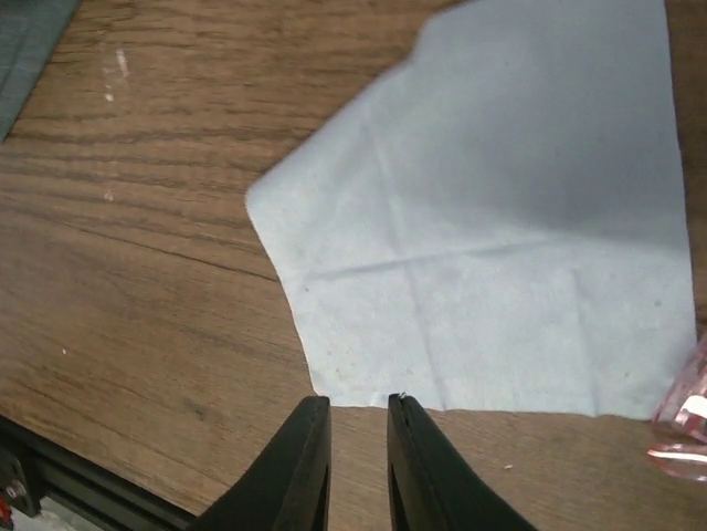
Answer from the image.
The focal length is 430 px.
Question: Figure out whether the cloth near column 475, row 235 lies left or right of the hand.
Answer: Right.

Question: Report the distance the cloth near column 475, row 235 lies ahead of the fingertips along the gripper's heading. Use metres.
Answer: 0.063 metres.

